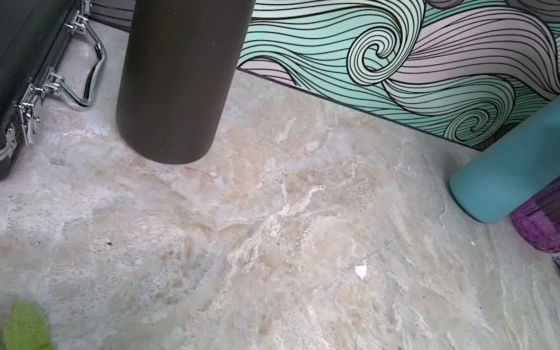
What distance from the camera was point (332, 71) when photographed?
595 millimetres

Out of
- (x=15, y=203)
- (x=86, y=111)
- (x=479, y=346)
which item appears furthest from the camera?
(x=479, y=346)

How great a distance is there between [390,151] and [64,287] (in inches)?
19.72

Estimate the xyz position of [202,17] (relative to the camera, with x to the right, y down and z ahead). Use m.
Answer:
(-0.057, -0.108, 0.241)

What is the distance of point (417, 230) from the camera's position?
17.93 inches

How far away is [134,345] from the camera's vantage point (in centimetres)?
21.6

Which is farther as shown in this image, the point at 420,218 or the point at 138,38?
the point at 420,218

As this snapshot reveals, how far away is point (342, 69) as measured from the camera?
1.960ft

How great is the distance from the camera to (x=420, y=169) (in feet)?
1.878

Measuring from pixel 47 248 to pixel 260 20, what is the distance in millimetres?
416

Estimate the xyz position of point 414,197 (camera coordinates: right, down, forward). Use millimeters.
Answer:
(212, 35, 508)

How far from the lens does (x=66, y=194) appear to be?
264 mm

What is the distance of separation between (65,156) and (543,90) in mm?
899

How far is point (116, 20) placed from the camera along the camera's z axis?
0.459 m

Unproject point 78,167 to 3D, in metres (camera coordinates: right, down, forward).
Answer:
(-0.183, -0.006, 0.284)

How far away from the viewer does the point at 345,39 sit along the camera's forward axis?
560 mm

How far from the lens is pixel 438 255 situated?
44.1cm

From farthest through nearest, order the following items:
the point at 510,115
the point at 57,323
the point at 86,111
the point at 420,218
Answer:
the point at 510,115 → the point at 420,218 → the point at 86,111 → the point at 57,323

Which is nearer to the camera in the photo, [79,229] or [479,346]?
[79,229]

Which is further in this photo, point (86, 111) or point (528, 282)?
point (528, 282)

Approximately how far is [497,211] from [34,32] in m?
0.642

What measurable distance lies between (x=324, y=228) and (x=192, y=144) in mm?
174

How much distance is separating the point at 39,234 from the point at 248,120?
0.272 metres
